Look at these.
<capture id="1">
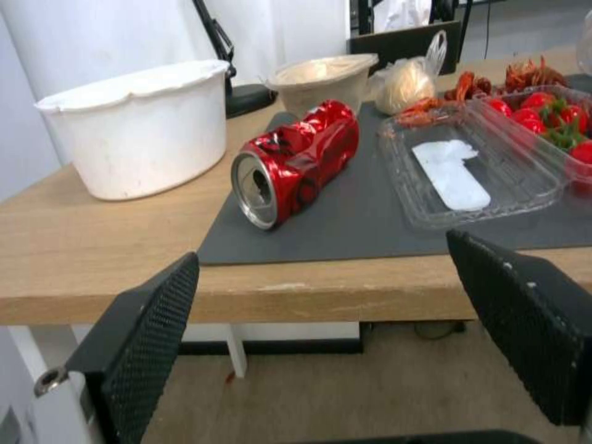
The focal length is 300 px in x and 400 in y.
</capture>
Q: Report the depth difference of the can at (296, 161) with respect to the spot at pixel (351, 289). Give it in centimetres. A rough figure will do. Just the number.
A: 6
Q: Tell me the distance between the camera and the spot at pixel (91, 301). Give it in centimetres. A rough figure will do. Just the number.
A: 25
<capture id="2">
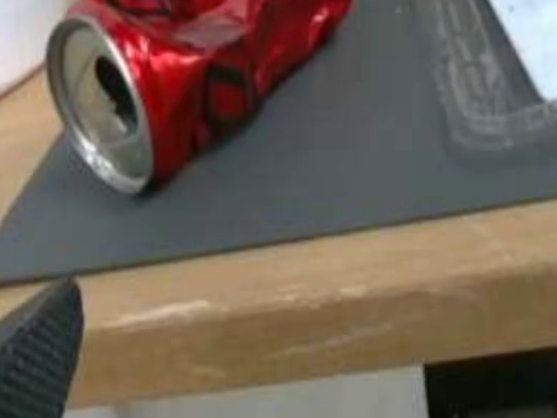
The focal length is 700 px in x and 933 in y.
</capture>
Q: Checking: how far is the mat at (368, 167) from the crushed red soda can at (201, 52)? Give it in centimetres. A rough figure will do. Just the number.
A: 7
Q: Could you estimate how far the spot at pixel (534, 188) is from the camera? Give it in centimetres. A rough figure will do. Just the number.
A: 22
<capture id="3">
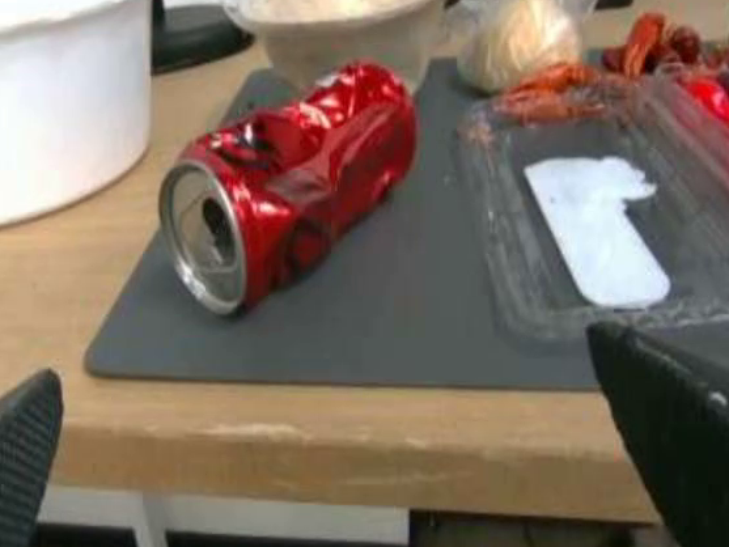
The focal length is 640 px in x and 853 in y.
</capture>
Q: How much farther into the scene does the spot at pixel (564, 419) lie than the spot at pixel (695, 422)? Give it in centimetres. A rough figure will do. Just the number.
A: 14
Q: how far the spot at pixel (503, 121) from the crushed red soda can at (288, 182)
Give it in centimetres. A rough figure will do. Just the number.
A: 19
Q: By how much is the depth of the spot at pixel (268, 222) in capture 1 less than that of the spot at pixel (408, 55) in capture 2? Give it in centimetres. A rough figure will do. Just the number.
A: 5
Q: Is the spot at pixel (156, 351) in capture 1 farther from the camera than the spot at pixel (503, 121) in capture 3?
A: No.
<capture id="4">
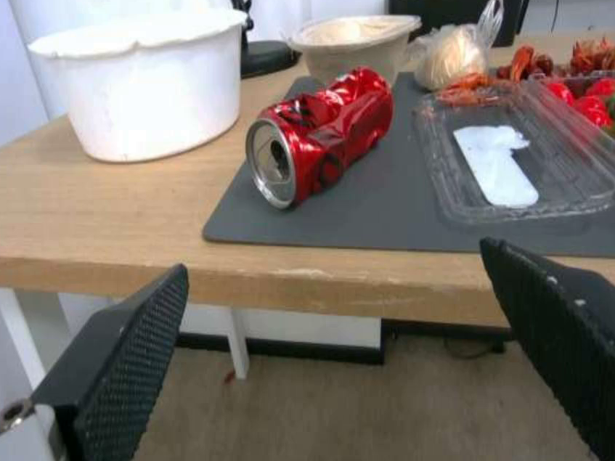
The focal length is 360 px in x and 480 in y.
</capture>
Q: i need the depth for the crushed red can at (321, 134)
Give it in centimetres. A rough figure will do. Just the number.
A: 28
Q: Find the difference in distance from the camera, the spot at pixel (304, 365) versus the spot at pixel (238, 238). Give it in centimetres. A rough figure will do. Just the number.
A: 89
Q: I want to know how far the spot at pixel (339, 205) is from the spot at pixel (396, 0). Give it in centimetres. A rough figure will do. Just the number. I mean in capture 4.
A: 48
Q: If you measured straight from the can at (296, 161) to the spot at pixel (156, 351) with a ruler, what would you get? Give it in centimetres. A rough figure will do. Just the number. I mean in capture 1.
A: 19
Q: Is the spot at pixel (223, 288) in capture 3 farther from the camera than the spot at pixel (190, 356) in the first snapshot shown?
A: No.
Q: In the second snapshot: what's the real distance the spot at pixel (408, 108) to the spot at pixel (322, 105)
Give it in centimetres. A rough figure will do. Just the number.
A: 4
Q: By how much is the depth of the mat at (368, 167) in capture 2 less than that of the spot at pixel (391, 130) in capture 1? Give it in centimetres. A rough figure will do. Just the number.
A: 13
